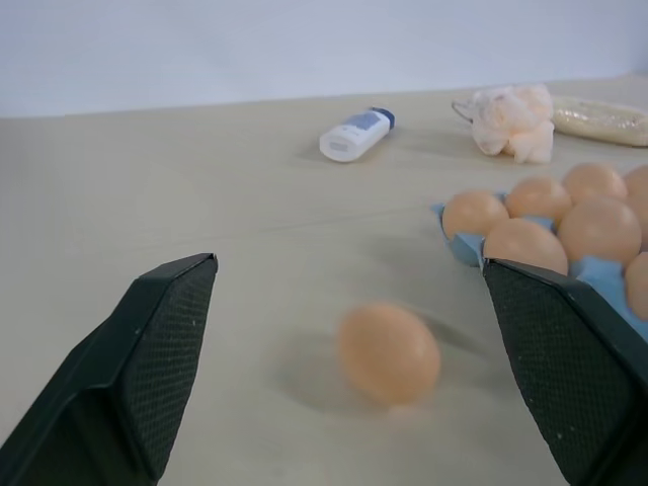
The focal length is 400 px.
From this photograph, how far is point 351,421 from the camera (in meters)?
0.160

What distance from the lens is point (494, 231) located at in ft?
0.694

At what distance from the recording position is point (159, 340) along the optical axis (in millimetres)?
68

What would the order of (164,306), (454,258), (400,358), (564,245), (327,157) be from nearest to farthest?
(164,306)
(400,358)
(564,245)
(454,258)
(327,157)

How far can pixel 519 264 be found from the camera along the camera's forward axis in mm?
94

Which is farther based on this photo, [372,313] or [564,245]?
[564,245]

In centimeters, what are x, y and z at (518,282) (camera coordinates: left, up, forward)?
(-4.3, -0.9, 8.6)

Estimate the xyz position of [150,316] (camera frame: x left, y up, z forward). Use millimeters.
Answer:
(29, -12, 66)

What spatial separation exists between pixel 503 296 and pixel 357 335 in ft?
0.243

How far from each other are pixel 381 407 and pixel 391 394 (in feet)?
0.044

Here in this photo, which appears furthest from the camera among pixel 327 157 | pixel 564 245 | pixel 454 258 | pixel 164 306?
pixel 327 157

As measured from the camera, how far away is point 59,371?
5.9 cm

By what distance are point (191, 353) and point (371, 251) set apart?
0.664ft

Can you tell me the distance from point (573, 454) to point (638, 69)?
107.3 cm

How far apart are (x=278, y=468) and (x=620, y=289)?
173 millimetres

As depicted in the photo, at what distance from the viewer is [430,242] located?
285 millimetres

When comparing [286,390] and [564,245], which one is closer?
[286,390]

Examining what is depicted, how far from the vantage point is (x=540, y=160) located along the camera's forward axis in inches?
16.37

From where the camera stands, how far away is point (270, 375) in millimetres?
178

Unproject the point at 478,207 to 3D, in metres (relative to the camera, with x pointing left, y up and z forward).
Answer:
(-0.093, 0.022, 0.238)

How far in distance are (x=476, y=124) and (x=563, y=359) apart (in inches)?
16.44

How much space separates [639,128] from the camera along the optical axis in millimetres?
457

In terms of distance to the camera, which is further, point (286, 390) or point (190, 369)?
point (286, 390)
